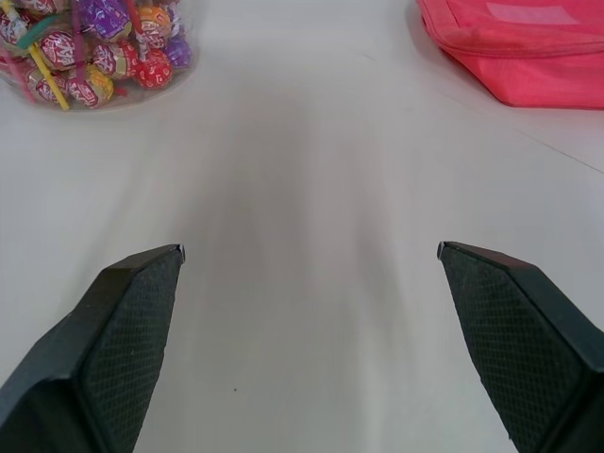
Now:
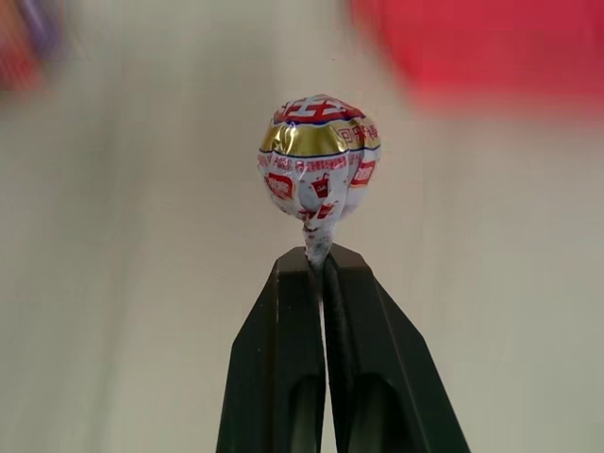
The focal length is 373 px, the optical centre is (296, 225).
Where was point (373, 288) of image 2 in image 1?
on the gripper
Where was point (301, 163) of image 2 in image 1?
moved
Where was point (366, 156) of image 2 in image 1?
moved
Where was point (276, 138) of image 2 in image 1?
moved
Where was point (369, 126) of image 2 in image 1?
moved
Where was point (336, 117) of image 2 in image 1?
moved
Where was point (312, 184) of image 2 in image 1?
moved
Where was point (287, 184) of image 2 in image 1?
moved
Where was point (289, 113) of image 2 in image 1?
moved
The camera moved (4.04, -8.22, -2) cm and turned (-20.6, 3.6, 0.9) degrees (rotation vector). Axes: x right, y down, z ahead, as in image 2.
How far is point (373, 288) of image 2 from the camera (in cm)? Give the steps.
Match in image 1: it moves with the camera, so can't triangulate
Depth: about 7.5 cm
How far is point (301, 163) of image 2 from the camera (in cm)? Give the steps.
Match in image 1: it moved, so can't triangulate
Depth: about 7.6 cm
